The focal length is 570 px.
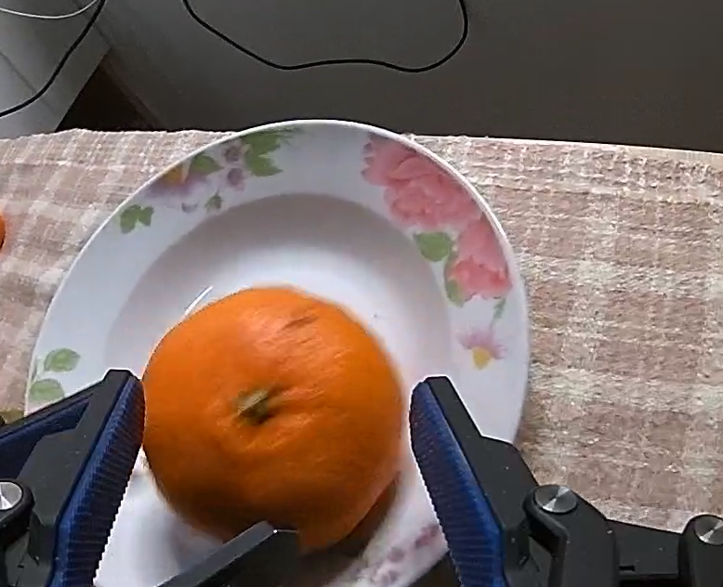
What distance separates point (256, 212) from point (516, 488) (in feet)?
0.521

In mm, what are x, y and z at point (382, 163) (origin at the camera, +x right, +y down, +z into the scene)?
(8, -44, 193)

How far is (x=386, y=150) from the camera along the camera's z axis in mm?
193

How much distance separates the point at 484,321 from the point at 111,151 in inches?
9.62

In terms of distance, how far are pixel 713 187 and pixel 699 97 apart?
36.1 cm

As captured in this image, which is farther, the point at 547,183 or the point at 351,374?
the point at 547,183

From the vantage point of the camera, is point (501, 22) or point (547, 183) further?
point (501, 22)

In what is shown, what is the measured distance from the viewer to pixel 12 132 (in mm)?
520

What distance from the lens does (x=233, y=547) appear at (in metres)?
0.106

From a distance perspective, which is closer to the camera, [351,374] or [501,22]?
[351,374]

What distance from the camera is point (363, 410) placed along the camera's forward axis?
0.132m

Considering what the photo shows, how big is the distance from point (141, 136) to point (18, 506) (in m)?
0.274

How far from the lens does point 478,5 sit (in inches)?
17.66

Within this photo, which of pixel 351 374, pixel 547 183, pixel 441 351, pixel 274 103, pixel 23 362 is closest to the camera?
pixel 351 374

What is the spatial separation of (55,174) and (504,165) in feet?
0.848

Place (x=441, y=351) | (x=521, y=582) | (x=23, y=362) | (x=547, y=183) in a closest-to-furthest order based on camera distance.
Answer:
(x=521, y=582)
(x=441, y=351)
(x=547, y=183)
(x=23, y=362)

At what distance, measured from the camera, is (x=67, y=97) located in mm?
581

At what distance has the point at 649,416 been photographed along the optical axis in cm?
15.8

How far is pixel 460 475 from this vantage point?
0.091 metres

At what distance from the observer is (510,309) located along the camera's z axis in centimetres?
15.3

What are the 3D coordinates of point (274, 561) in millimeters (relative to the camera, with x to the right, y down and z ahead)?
(-16, 57, 112)

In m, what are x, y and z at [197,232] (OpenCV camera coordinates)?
(-0.065, -0.024, 0.220)

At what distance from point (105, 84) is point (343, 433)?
27.93 inches
